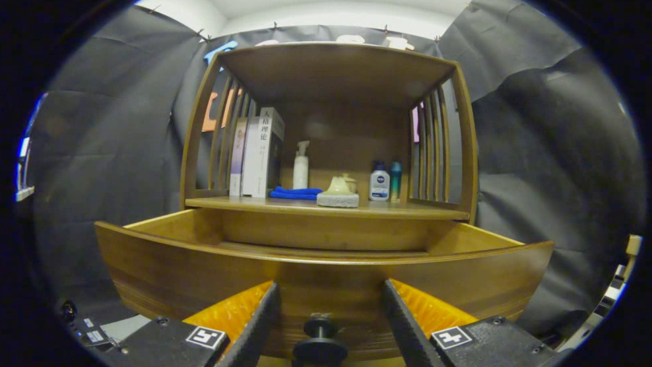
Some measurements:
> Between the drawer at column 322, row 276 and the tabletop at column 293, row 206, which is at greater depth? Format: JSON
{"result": "tabletop"}
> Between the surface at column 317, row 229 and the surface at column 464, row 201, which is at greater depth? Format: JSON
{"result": "surface at column 317, row 229"}
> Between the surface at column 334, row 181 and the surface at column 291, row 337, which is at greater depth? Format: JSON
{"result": "surface at column 334, row 181"}
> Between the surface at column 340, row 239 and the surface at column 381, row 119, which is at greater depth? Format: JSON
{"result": "surface at column 381, row 119"}
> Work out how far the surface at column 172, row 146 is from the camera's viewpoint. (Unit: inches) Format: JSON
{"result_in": 38.5}
